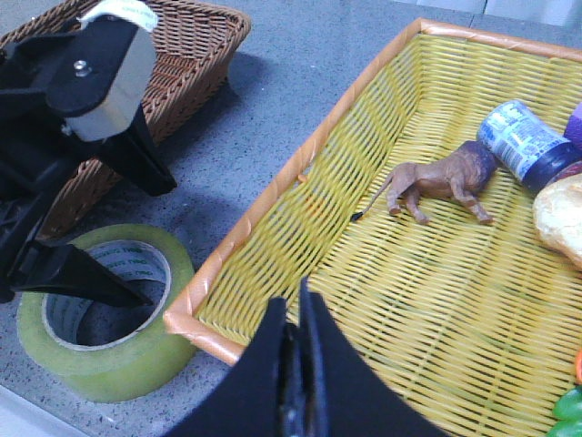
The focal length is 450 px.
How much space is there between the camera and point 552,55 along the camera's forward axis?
1.340 feet

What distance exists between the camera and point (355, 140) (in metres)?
0.387

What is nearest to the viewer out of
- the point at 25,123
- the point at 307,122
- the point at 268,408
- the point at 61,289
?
the point at 268,408

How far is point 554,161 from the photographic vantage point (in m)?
0.346

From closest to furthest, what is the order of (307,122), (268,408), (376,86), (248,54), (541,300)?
(268,408) < (541,300) < (376,86) < (307,122) < (248,54)

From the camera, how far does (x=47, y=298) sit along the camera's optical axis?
0.293 meters

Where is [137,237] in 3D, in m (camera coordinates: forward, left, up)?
(0.321, 0.107, -0.021)

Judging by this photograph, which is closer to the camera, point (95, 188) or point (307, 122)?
point (95, 188)

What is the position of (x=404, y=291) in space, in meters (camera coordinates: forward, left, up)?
(0.324, -0.084, -0.060)

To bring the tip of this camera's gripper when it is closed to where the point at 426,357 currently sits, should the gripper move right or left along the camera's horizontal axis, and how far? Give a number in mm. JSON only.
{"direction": "right", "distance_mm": 86}

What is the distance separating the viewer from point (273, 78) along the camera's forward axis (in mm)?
531

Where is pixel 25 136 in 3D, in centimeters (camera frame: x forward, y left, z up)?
(20.7, 12.1, 3.3)

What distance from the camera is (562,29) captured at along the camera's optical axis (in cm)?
57.4

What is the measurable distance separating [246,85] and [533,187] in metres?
0.320

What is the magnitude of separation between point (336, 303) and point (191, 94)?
0.260 meters

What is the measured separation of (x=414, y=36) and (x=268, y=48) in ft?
0.670

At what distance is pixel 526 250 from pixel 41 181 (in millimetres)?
330

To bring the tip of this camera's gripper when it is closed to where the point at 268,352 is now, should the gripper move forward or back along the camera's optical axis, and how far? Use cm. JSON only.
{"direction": "back", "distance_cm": 3.2}

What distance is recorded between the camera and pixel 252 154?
17.44 inches

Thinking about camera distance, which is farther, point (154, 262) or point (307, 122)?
point (307, 122)

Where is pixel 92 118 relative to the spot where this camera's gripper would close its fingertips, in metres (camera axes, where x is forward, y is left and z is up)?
(0.072, 0.085, 0.069)

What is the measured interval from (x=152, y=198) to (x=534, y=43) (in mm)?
378

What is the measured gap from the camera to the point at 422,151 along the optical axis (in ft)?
1.379

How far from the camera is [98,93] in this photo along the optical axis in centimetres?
18.5

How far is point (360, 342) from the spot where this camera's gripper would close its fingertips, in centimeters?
19.7

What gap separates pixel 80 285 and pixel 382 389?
0.214m
